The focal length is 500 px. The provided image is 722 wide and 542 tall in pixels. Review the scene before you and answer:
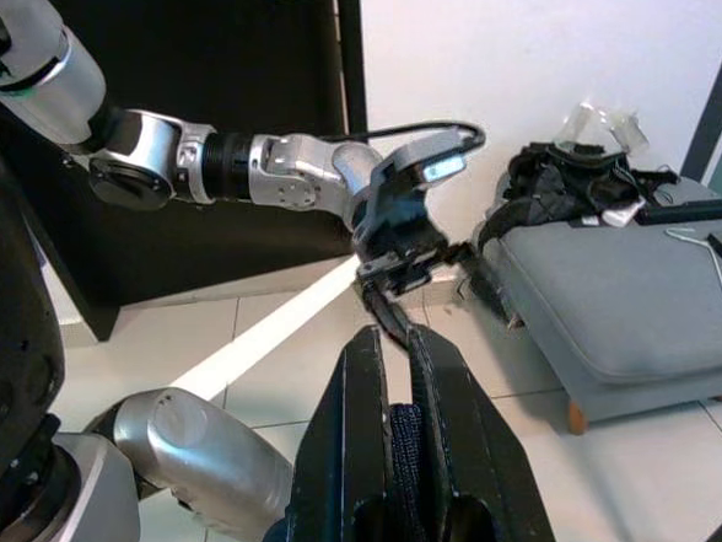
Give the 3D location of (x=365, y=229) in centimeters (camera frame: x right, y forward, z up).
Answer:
(0.3, 35.8, 3.1)

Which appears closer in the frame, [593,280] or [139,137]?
[139,137]

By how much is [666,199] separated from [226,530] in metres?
1.087

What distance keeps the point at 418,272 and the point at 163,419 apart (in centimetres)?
22.9

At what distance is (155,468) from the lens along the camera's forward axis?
372 mm

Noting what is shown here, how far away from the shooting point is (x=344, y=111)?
4.024ft

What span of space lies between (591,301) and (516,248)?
0.198 meters

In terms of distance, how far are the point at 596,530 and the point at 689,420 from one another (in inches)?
13.52

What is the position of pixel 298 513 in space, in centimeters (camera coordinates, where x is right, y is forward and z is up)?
(-0.8, 6.5, -3.2)

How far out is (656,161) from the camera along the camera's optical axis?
1.175 metres

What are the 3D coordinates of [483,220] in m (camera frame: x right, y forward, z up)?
(0.309, 1.252, 0.129)

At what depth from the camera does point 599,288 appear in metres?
0.913

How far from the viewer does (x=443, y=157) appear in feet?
1.016

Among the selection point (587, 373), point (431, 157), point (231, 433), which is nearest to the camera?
point (431, 157)

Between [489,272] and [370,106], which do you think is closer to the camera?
[489,272]

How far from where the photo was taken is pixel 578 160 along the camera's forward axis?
102.9 cm

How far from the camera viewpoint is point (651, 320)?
86.2 centimetres

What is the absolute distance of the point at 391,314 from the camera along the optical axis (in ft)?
1.170

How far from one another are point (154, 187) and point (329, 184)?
13.7 centimetres

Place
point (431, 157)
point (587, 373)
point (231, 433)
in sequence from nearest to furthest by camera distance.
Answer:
point (431, 157)
point (231, 433)
point (587, 373)

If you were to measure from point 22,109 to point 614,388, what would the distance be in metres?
0.929

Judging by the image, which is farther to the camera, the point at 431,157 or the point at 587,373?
the point at 587,373

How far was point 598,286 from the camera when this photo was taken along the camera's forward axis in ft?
3.002
